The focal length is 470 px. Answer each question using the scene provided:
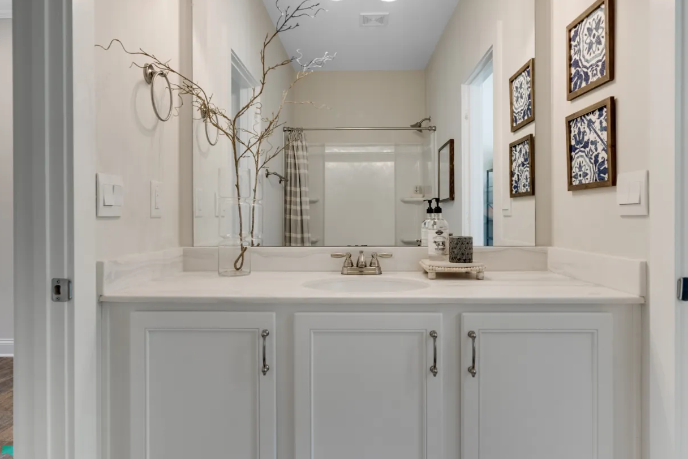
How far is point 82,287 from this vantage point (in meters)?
1.21

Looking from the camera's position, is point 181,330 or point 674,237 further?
point 181,330

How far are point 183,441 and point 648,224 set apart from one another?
1.37 meters

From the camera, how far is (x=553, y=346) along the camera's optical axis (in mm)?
1274

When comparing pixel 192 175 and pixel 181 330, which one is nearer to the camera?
pixel 181 330

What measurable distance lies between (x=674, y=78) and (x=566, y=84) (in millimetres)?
628

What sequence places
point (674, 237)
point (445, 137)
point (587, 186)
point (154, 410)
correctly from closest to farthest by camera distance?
point (674, 237) → point (154, 410) → point (587, 186) → point (445, 137)

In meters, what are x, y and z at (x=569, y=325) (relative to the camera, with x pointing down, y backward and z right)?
(0.26, -1.27, 0.61)

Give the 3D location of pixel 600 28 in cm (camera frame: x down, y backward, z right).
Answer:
(-63, -145, 80)

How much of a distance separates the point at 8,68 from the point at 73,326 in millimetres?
3187

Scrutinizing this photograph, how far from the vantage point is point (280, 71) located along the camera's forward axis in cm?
191

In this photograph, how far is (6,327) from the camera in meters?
3.54

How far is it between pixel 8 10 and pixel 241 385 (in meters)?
3.59

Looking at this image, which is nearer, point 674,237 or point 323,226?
point 674,237

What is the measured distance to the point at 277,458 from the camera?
1.31 meters

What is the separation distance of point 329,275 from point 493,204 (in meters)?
0.72

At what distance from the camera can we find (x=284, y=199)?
190 cm

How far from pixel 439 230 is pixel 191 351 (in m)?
1.01

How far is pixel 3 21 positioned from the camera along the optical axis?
3.42 m

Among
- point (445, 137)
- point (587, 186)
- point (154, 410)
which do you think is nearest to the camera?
point (154, 410)

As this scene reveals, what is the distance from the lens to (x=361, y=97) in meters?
1.90

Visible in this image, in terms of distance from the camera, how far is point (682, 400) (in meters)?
1.11

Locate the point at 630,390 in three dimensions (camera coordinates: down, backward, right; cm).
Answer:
(43, -126, 76)
